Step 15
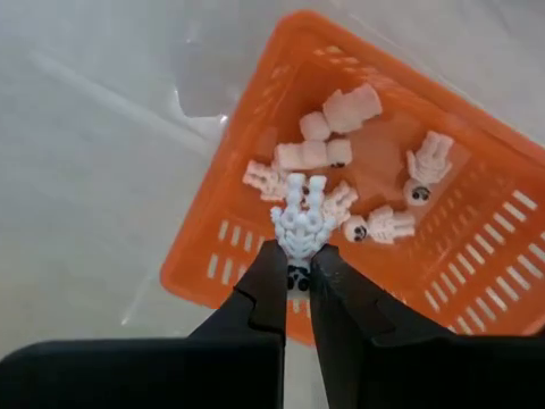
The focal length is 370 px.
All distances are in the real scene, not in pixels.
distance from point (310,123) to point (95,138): 10.3 centimetres
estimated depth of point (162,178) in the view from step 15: 18.7 centimetres
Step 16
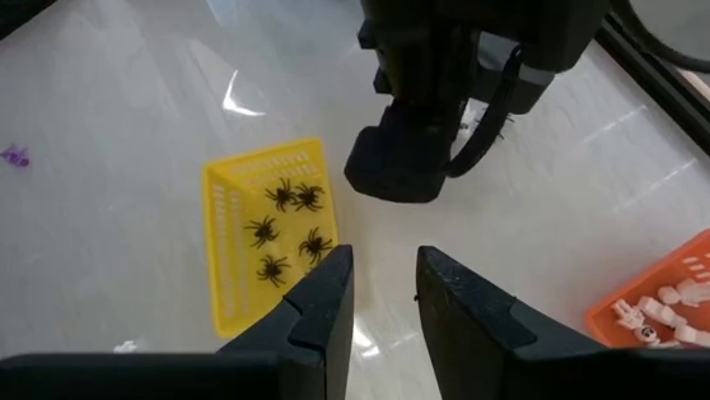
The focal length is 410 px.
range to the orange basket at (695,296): 31.2 centimetres
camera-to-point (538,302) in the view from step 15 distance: 15.5 centimetres
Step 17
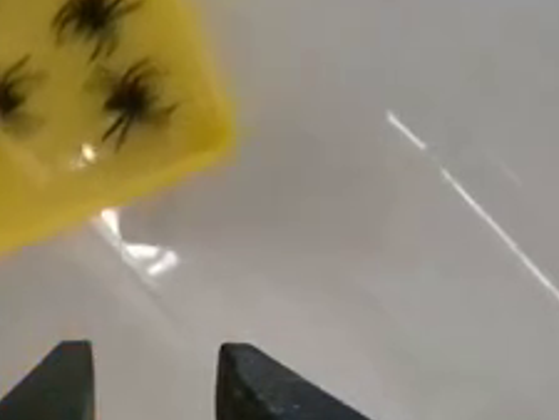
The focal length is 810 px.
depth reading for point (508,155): 30.5 centimetres
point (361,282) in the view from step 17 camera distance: 30.7 centimetres
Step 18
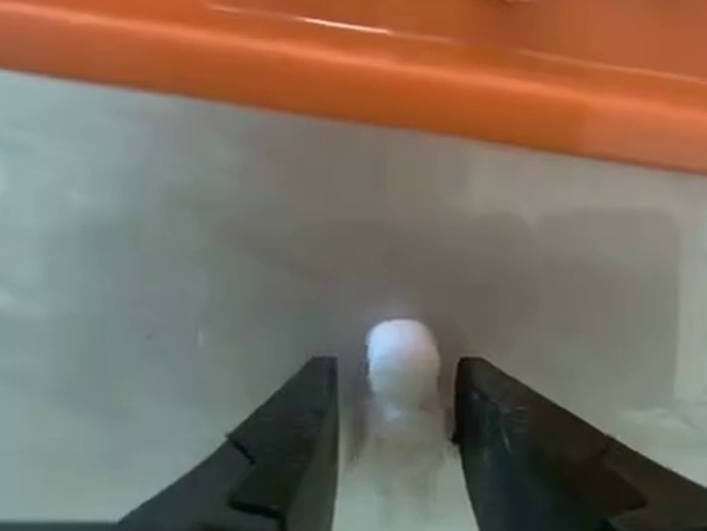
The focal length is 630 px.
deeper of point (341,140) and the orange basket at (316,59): Point (341,140)
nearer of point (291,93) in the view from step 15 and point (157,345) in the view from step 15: Point (157,345) in the view from step 15
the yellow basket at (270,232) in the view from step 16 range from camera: 39.9 centimetres
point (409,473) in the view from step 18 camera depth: 11.2 centimetres
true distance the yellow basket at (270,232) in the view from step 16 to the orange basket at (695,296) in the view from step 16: 35.4 centimetres
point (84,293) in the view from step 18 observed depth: 10.5 centimetres
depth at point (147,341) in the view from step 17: 30.5 centimetres
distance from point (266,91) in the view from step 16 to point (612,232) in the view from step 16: 35.4 centimetres
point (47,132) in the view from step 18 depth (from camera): 10.0 centimetres
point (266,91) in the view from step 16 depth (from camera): 43.9 centimetres
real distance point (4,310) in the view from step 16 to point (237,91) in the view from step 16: 34.6 centimetres
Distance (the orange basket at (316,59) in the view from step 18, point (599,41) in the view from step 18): 6.7 centimetres
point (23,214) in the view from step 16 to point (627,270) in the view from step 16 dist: 61.7 centimetres
